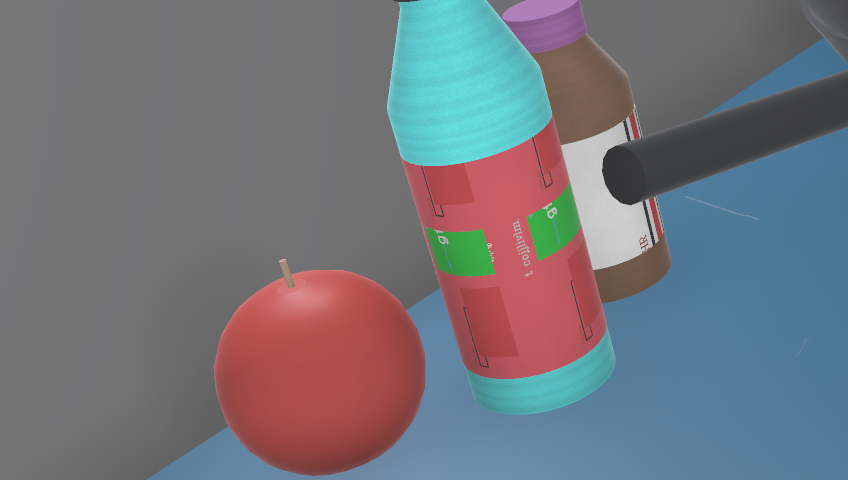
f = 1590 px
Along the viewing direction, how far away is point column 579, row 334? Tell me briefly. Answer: 554 mm, roughly.
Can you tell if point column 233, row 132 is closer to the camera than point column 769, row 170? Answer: yep
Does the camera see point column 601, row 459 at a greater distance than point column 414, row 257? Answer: nope
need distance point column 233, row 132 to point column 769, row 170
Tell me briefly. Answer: It's about 242 mm.
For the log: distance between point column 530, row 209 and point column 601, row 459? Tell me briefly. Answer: About 86 mm, straight-line.
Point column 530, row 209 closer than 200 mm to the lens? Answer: nope
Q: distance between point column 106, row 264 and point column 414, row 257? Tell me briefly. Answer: Around 145 mm.
